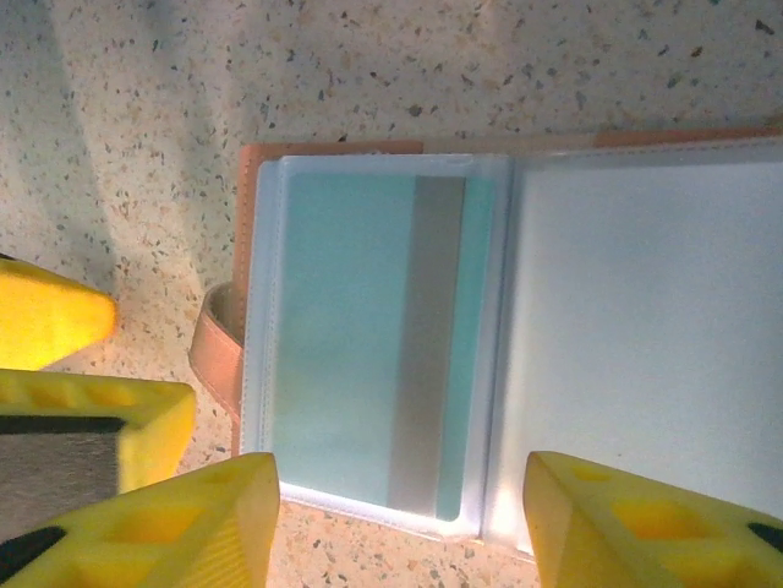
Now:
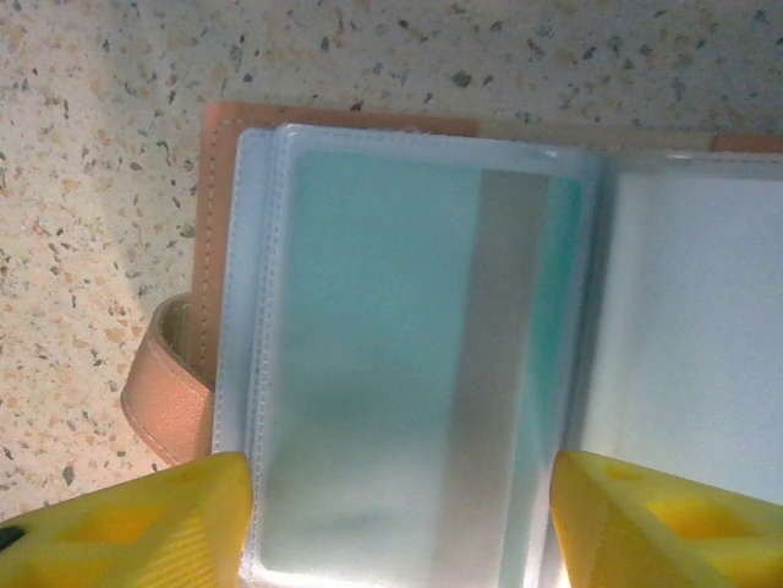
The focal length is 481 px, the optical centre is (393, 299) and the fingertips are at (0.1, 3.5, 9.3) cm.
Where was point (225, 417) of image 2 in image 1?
[250, 367]
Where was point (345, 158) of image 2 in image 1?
[321, 177]
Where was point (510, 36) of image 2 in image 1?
[449, 73]
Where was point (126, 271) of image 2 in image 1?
[197, 268]
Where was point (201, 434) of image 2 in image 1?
[237, 378]
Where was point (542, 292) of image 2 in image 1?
[466, 268]
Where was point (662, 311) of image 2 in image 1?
[559, 279]
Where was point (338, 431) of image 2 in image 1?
[321, 378]
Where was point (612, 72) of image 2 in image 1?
[526, 93]
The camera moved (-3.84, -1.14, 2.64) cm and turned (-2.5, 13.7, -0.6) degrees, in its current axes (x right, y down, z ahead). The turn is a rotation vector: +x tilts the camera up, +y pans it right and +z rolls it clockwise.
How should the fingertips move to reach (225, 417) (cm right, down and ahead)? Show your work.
Match in image 1: (250, 367)
Lens distortion: small
With the camera's turn undone = (250, 367) rotated by (2.5, -13.7, 0.6) degrees = (113, 350)
Disparity in x = 113 − 225 = -112 px
Pixels from centre = 113 − 393 = -280 px
Depth = (focal length × move right − pixels from centre × move ahead) / disparity = (481 × (-3.84) − (-280) × 2.64) / (-112) = (-1847.04 − (-739.2)) / (-112) = -1107.84 / (-112) = 9.9 cm
Right of the camera = (x − centre x) × depth / focal length = (225 − 393) × 9.9 / 481 = -3.5 cm
Down from the camera = (y − centre y) × depth / focal length = (417 − 299) × 9.9 / 481 = 2.4 cm
From the fingertips = (right, down, depth) − fingertips = (-3.5, 2.4, 9.9) − (0.1, 3.5, 9.3) = (-3.6, -1.1, 0.6) cm
Between the fingers? maybe
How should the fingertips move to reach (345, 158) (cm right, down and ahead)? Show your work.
Match in image 1: (321, 177)
Lens distortion: small
With the camera's turn undone = (321, 177) rotated by (2.5, -13.7, 0.6) degrees = (196, 144)
Disparity in x = 196 − 345 = -149 px
Pixels from centre = 196 − 393 = -197 px
Depth = (focal length × move right − pixels from centre × move ahead) / disparity = (481 × (-3.84) − (-197) × 2.64) / (-149) = (-1847.04 − (-520.08)) / (-149) = -1326.96 / (-149) = 8.9 cm
Right of the camera = (x − centre x) × depth / focal length = (345 − 393) × 8.9 / 481 = -0.9 cm
Down from the camera = (y − centre y) × depth / focal length = (158 − 299) × 8.9 / 481 = -2.6 cm
From the fingertips = (right, down, depth) − fingertips = (-0.9, -2.6, 8.9) − (0.1, 3.5, 9.3) = (-1.0, -6.1, -0.4) cm
Between the fingers? no
